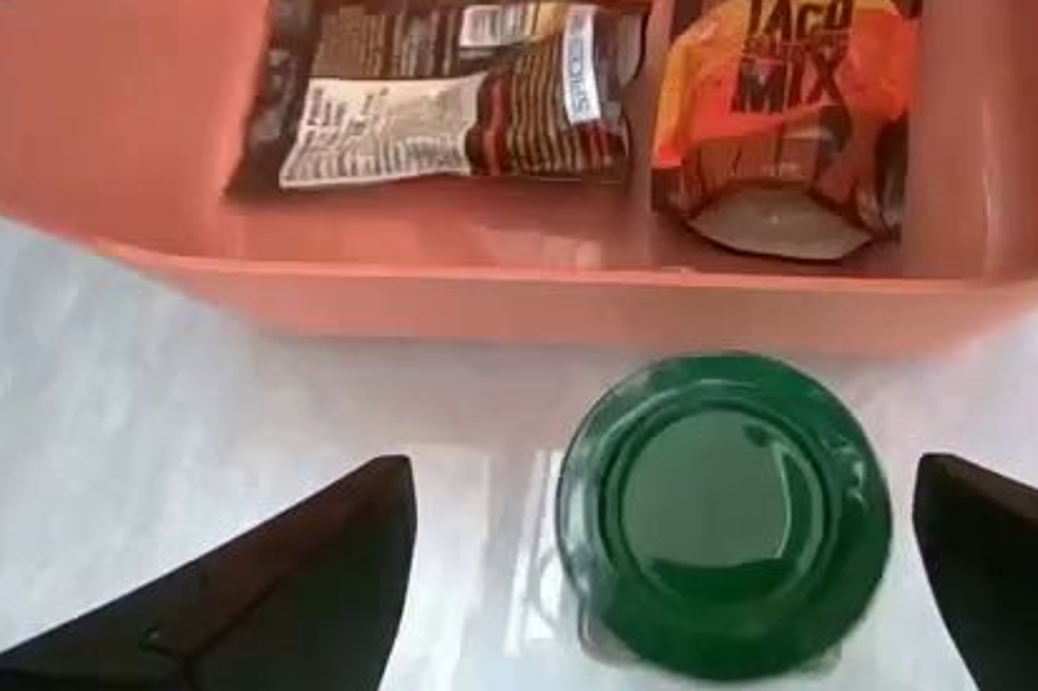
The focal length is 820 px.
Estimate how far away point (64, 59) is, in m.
0.192
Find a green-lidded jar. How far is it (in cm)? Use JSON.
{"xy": [725, 508], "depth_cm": 10.4}
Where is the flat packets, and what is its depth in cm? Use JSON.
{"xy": [795, 66], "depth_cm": 23.7}
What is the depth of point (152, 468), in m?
0.225
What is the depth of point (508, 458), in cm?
21.9
